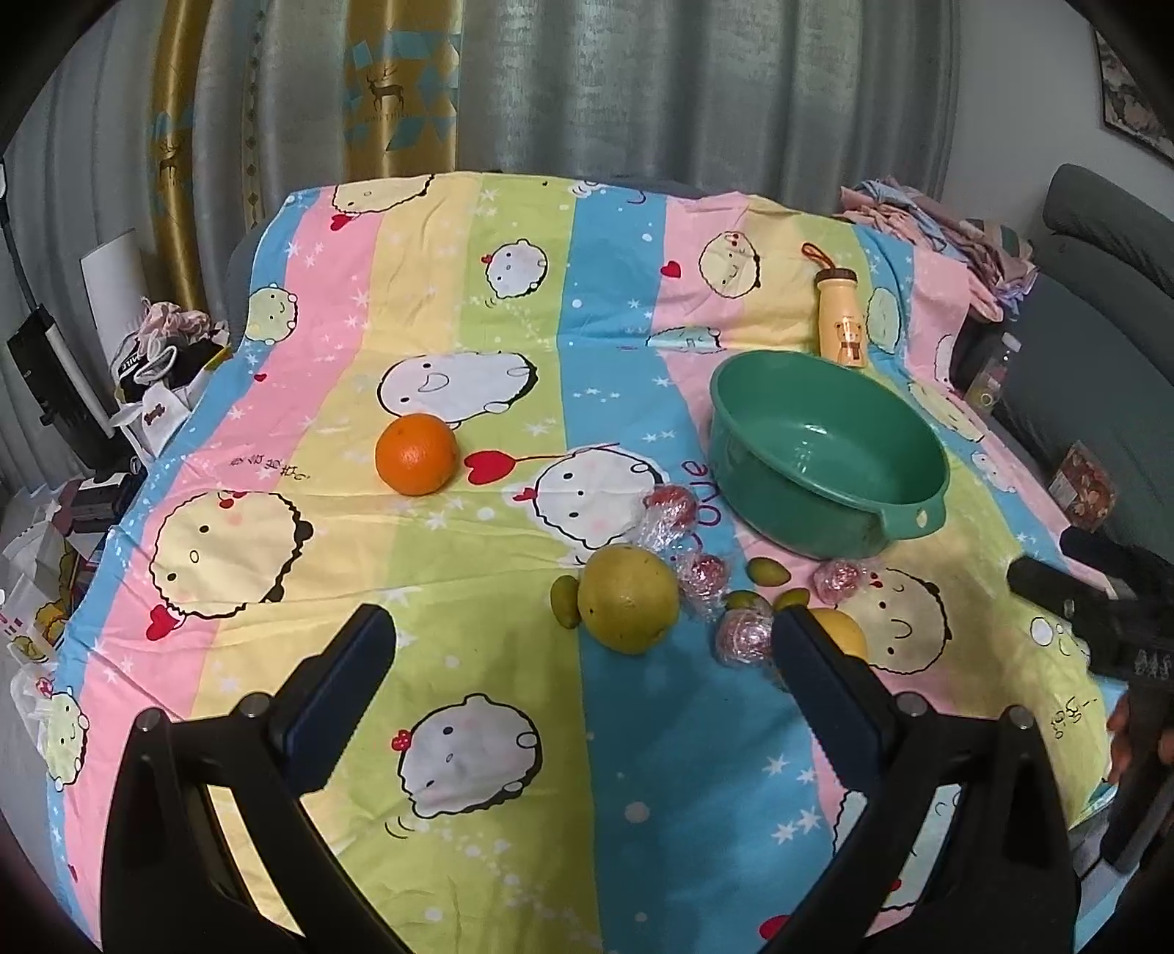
Q: Which direction, right or left from the camera's perspective, does the orange at (x=414, y=455) travel if someone pushes it directly toward the yellow-green pomelo?
[A] right
[B] left
A: [A]
Q: Measuring each object's horizontal distance from the right edge of the image, which is closer, the yellow bottle at (x=841, y=316) or the yellow-green pomelo?
[A] the yellow-green pomelo
[B] the yellow bottle
A: [B]
Q: When adding a border on one side to centre the yellow bottle at (x=841, y=316), which side is left without a border, right or left?
[A] left
[B] right
A: [A]
Q: A laser rangefinder at the camera fires one pulse that strikes both the yellow-green pomelo and the yellow bottle at (x=841, y=316). Does the reflection off the yellow-green pomelo come back earlier?
[A] no
[B] yes
A: [B]
